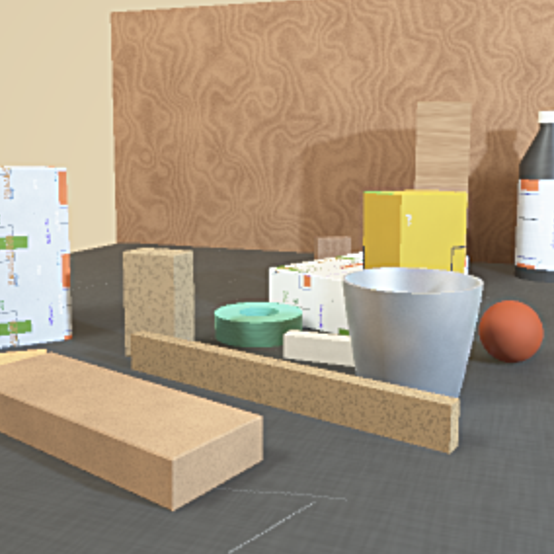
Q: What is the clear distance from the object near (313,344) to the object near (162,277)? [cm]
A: 6.4 centimetres
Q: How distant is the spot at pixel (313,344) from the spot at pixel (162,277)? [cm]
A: 11.2 centimetres
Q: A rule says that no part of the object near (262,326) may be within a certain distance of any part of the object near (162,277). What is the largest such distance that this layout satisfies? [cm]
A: 3.2 centimetres
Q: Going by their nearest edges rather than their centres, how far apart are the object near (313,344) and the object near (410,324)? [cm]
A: 1.4 centimetres
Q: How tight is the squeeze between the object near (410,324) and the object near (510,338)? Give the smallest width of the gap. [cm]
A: 4.2 centimetres
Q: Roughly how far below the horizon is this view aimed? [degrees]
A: 10°
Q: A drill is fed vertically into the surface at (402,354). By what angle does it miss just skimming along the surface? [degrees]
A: 10°
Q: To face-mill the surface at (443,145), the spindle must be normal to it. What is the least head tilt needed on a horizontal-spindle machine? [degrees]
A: 0°
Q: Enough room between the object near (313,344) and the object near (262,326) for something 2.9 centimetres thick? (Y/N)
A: N
